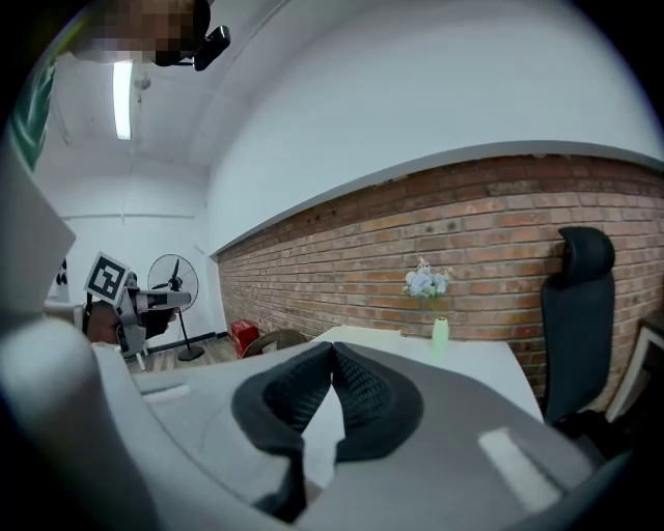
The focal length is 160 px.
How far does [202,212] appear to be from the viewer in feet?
7.451

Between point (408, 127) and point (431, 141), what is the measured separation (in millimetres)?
107

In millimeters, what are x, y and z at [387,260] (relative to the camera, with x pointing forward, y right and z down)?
(664, 237, -12)

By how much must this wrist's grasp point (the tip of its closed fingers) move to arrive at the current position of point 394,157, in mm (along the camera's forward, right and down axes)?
(367, 226, -433)

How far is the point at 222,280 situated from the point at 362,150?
262.3 cm

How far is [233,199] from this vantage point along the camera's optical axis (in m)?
1.368

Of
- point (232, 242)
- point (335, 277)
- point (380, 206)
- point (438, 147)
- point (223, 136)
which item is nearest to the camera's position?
point (438, 147)

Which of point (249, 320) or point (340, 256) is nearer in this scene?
point (340, 256)

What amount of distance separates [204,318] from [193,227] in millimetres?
1585

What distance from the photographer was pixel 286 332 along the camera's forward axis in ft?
3.236

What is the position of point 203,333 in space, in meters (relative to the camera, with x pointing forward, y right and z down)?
(2.074, -2.198, 1.188)

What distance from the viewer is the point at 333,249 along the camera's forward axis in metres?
0.838

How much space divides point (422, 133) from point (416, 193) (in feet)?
0.770

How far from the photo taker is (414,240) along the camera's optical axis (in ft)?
1.937

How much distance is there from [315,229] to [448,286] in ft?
2.401

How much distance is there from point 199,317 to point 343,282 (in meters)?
2.746

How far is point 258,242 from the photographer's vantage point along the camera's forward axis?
1342mm

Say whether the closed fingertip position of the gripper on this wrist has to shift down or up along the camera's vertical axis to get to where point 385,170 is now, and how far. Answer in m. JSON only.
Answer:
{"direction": "up", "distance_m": 0.401}

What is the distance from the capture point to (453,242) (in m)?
0.500

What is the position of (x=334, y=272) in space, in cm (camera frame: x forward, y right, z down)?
(84.3, 0.7, 4.7)

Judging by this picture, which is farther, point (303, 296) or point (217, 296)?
point (217, 296)

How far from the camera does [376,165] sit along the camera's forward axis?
0.518 m

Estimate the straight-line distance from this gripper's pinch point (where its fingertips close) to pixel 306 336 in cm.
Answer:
102.6

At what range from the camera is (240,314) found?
177.8cm

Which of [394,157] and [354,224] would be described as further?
[354,224]

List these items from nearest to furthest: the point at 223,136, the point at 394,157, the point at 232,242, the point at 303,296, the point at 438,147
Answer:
the point at 438,147
the point at 394,157
the point at 303,296
the point at 232,242
the point at 223,136

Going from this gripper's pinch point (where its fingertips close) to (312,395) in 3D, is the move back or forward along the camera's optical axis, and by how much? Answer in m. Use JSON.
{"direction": "back", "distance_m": 0.023}
